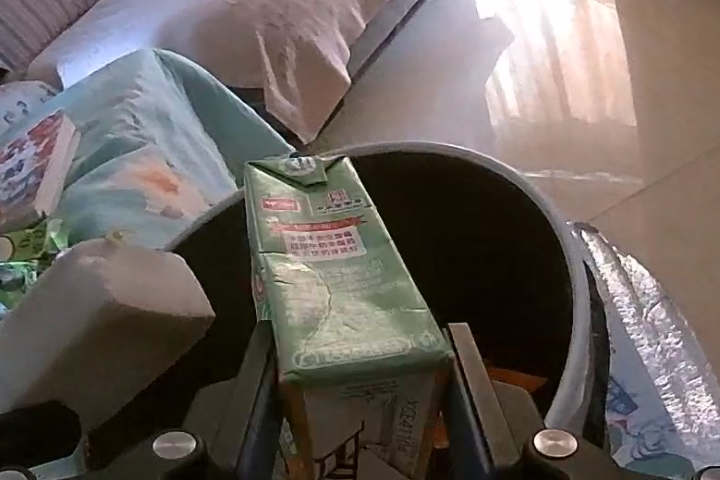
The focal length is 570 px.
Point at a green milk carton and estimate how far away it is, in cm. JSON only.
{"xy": [363, 350], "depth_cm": 10.2}
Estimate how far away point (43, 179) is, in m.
0.405
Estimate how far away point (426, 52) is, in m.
1.426
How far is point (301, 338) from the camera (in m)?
0.105
